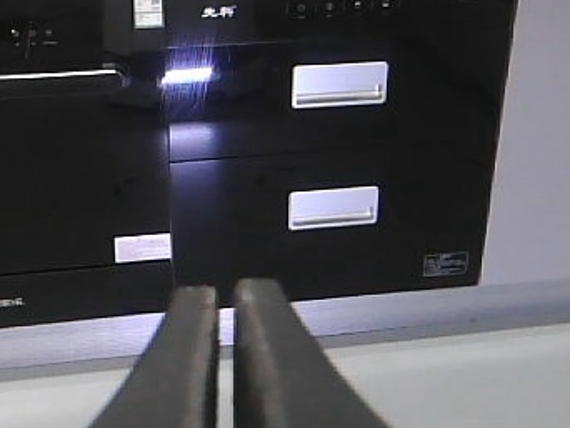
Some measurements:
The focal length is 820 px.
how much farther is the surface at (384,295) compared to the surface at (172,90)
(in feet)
1.0
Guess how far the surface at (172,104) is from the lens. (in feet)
4.4
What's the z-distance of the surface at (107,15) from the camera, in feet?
4.0
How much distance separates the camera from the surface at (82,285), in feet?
4.8
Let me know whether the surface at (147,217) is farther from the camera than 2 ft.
yep
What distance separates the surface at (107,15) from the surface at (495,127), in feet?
2.3
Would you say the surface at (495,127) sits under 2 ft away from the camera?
nope
